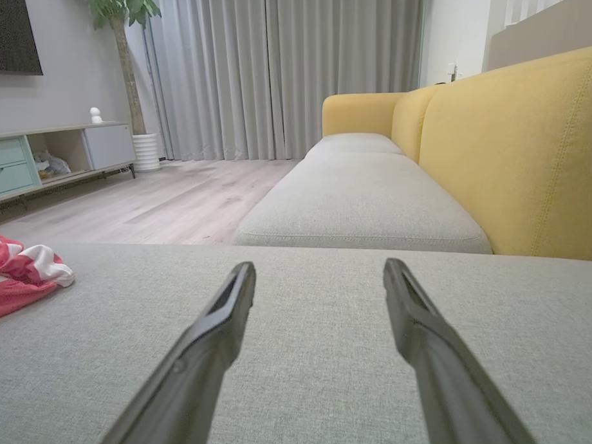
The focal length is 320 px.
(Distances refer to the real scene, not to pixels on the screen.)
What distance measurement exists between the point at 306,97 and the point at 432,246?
3325 mm

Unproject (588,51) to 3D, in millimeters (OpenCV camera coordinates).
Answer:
(485, -285, 501)

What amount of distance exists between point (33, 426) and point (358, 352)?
249 mm

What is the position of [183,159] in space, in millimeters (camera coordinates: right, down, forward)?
(-1393, -762, 4095)

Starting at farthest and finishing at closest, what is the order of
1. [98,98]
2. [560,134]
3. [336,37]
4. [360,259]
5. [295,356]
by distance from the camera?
[336,37] → [98,98] → [560,134] → [360,259] → [295,356]

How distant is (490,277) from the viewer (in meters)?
0.380

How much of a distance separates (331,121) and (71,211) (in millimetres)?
2092

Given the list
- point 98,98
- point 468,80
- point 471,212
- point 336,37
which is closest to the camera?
point 471,212

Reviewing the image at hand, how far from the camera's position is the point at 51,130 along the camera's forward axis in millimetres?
2248

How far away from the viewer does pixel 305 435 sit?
0.656ft

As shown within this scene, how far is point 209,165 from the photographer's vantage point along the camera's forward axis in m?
3.599

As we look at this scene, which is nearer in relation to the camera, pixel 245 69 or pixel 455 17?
pixel 455 17

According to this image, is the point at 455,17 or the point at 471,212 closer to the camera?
the point at 471,212

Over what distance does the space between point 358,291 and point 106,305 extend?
28.1 centimetres

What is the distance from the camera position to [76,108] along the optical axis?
9.372 ft

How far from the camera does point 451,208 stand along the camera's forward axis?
74.7 centimetres

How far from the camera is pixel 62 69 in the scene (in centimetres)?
273.6

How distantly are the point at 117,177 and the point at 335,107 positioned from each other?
2.157 m

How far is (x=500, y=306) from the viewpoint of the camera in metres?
0.316

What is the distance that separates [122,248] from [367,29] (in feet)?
11.776

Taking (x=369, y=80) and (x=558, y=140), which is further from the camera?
(x=369, y=80)

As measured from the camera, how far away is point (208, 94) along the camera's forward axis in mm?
3802

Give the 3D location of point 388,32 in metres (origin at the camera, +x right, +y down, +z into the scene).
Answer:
(0.948, -1.925, 3.302)
